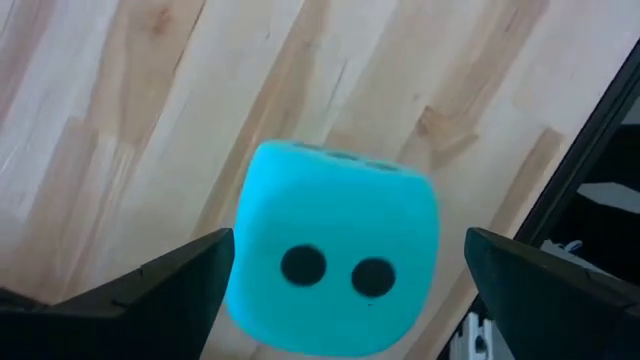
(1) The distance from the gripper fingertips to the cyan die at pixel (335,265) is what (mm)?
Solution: The gap is 11 millimeters.
